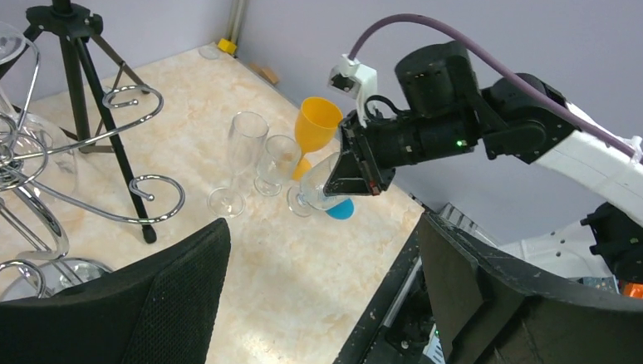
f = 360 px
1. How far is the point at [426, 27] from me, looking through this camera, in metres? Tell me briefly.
0.723m.
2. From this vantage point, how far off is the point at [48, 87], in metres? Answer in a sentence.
Its depth is about 0.669m.
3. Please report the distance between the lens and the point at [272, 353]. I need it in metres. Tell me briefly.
0.548m from the camera.
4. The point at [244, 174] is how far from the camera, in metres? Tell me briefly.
0.652m.
